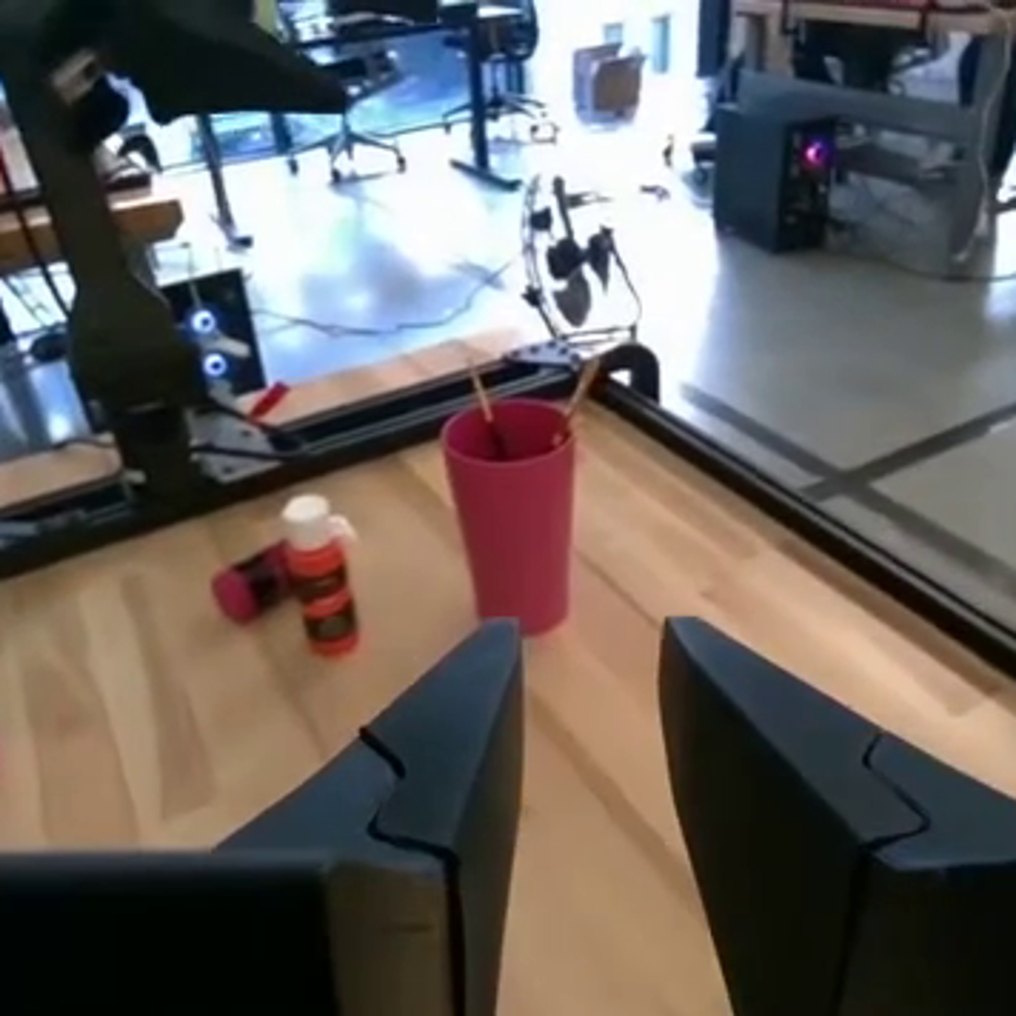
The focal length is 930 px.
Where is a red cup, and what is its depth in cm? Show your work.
Location: (515, 515)
Endpoints: (499, 400), (546, 632)
Apparent span = sqrt((546 - 499)^2 + (632 - 400)^2) = 237 px
True span ≈ 14.5 cm
Depth = focal length * true span / apparent span = 930 * 14.5 / 237 = 56.9 cm
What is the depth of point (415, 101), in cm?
493.6
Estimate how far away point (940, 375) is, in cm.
273.9
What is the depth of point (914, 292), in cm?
330.6
